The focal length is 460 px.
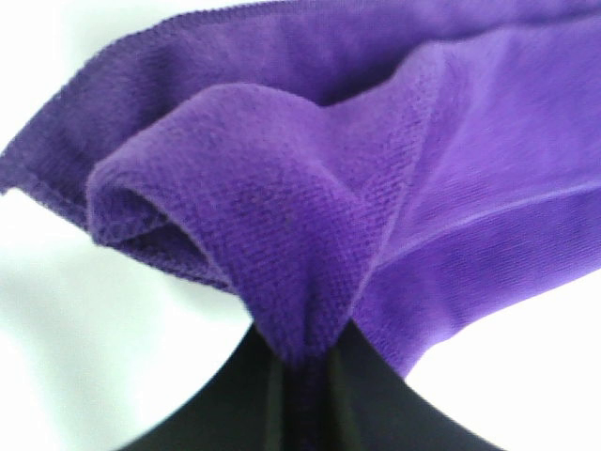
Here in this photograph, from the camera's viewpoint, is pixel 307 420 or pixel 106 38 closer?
pixel 307 420

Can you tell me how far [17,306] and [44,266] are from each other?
1.6cm

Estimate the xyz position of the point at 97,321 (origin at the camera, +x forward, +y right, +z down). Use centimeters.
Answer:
(16.8, -7.2, 4.2)

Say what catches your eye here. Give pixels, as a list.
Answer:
- cloth (310, 216)

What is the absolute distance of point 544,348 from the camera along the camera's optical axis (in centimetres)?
22.0

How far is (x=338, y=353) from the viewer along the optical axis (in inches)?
3.42

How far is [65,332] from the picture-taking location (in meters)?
0.166

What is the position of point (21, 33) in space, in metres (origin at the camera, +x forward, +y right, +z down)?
(0.153, -0.091, -0.056)

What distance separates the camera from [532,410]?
22.2cm

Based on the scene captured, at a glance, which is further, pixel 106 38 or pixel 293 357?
pixel 106 38

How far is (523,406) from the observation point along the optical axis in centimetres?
22.0

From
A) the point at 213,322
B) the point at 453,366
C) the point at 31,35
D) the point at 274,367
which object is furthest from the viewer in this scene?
the point at 453,366

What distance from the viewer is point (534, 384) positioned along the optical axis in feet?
0.725

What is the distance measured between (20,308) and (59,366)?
25mm

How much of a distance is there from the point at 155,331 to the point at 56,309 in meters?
0.034

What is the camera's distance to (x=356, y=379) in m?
0.078

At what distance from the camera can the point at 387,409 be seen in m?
0.069

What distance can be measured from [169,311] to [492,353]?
0.145 metres
